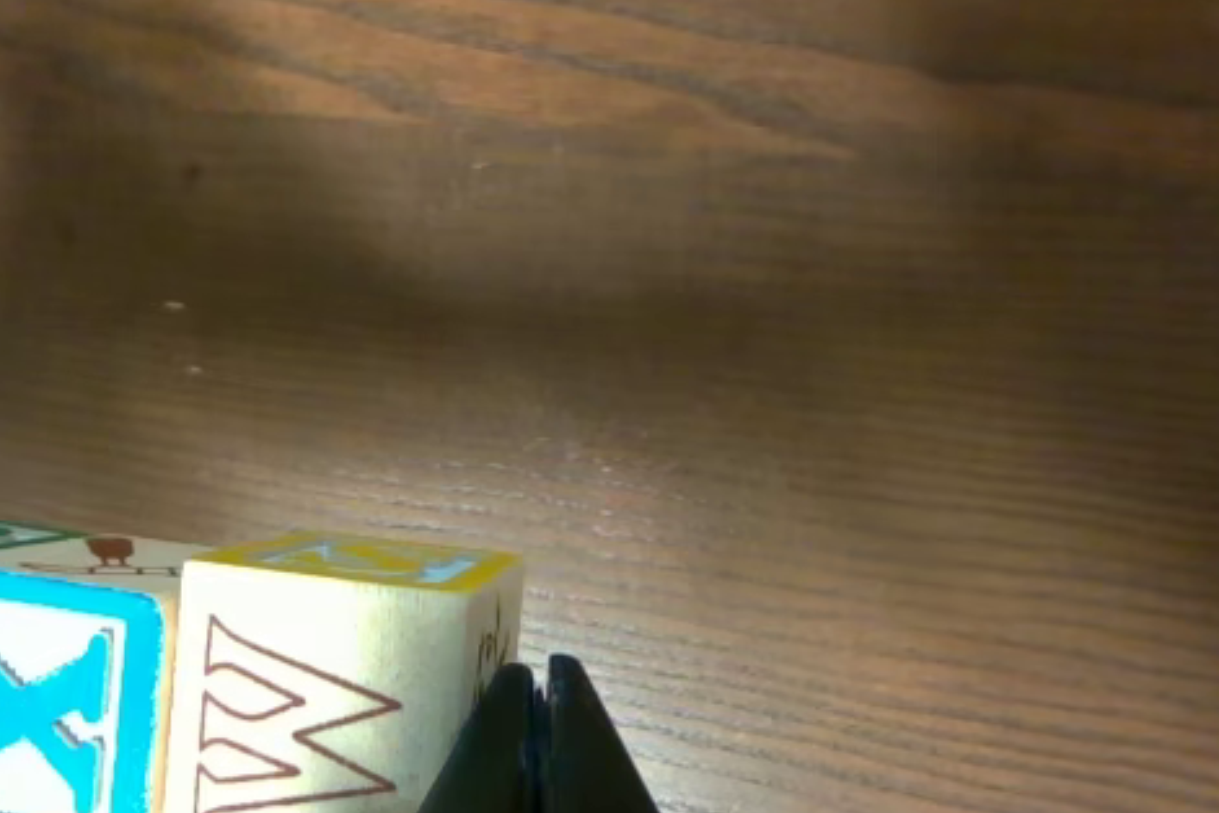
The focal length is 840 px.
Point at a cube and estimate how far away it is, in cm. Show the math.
Position in the image: (348, 633)
Edges: (174, 699), (460, 725)
Apparent size = sqrt((460 - 174)^2 + (725 - 699)^2) = 287 px
True size: about 2.9 cm
Depth = focal length * true size / apparent size = 840 * 2.9 / 287 = 8.5 cm
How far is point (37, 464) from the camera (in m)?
0.217
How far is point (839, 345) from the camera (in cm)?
18.7
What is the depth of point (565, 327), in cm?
19.7
